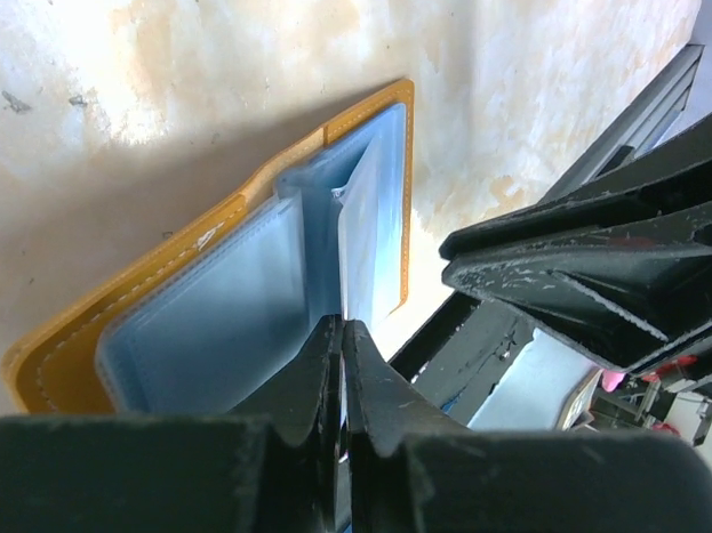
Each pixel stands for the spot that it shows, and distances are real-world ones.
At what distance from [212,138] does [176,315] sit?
0.049 metres

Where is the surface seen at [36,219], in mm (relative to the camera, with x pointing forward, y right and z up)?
(103, -69, 10)

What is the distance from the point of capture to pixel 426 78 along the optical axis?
192mm

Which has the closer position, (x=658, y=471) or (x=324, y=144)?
(x=658, y=471)

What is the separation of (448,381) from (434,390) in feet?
0.054

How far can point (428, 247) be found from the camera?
0.799 ft

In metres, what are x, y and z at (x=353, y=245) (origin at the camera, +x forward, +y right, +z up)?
(0.152, -0.001, 0.006)

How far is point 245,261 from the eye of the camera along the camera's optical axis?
0.403 feet

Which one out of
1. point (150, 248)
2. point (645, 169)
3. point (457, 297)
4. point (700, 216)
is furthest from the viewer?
point (457, 297)

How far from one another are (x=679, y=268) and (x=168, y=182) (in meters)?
0.162

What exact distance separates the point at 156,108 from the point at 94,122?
15 mm

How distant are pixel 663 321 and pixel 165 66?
175 millimetres

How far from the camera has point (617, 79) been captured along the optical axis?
37.5 cm

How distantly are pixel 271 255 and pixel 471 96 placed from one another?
0.138m

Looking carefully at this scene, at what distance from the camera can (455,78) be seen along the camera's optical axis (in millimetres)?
207

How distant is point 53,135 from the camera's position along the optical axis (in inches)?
3.93

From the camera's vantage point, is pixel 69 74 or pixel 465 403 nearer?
pixel 69 74

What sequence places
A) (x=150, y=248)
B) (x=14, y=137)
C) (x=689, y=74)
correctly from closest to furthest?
1. (x=14, y=137)
2. (x=150, y=248)
3. (x=689, y=74)

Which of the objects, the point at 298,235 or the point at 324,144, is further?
the point at 324,144

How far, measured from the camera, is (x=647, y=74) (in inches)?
17.04

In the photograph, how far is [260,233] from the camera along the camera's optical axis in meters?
0.126

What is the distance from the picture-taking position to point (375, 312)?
203 millimetres

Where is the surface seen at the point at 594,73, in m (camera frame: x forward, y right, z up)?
(0.333, 0.159, 0.129)
